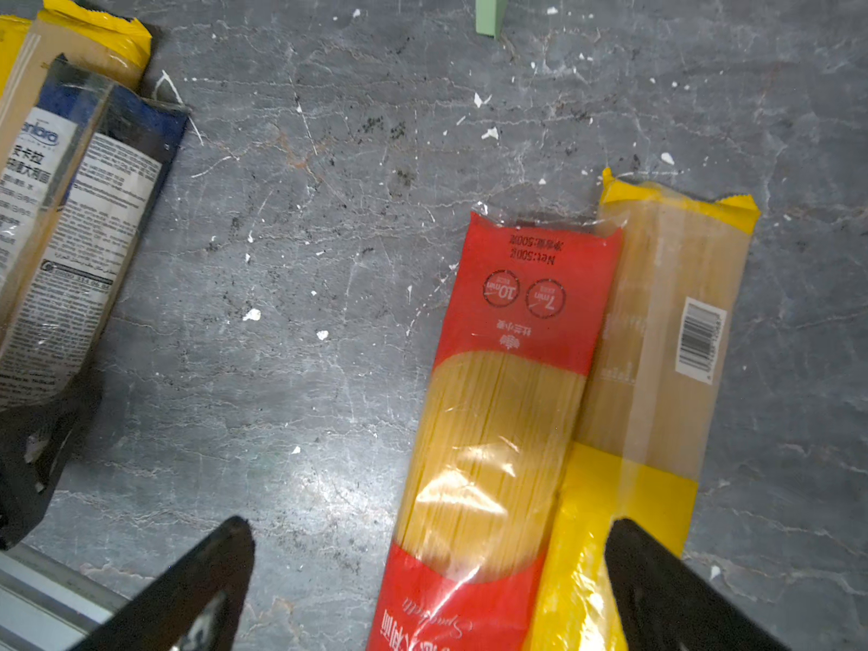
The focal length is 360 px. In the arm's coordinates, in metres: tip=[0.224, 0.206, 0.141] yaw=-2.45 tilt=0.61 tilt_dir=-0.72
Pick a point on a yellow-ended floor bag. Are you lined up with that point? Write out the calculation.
Yellow-ended floor bag: pixel (661, 360)
Where the gripper would land if lowered vertically: (458, 455)
Gap right in the image ≈ 0.103 m
Gap up in the image ≈ 0.047 m
Image right, in the arm's axes = (cos(yaw), sin(yaw)) = (cos(-2.45), sin(-2.45)) = (-0.770, -0.638)
Image up, in the arm's axes = (-sin(yaw), cos(yaw)) = (0.638, -0.770)
Move = gap right × image right + gap up × image up = 0.103 × (-0.770, -0.638) + 0.047 × (0.638, -0.770) = (-0.049, -0.102) m
Goal = tip + move = (0.224, 0.206) + (-0.049, -0.102) = (0.175, 0.104) m
Distance to move = √((-0.049)² + (-0.102)²) = 0.113 m
Lined up (within 0.02 m)? 0.113 ≥ 0.02, so no
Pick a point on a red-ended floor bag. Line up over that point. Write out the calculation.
Red-ended floor bag: pixel (503, 423)
Where the gripper would land if lowered vertically: (458, 455)
Gap right in the image ≈ 0.024 m
Gap up in the image ≈ 0.016 m
Image right, in the arm's axes = (cos(yaw), sin(yaw)) = (cos(-2.45), sin(-2.45)) = (-0.770, -0.638)
Image up, in the arm's axes = (-sin(yaw), cos(yaw)) = (0.638, -0.770)
Move = gap right × image right + gap up × image up = 0.024 × (-0.770, -0.638) + 0.016 × (0.638, -0.770) = (-0.008, -0.028) m
Goal = tip + move = (0.224, 0.206) + (-0.008, -0.028) = (0.216, 0.178) m
Distance to move = √((-0.008)² + (-0.028)²) = 0.029 m
Lined up before the move (within 0.02 m)? 0.029 ≥ 0.02, so no
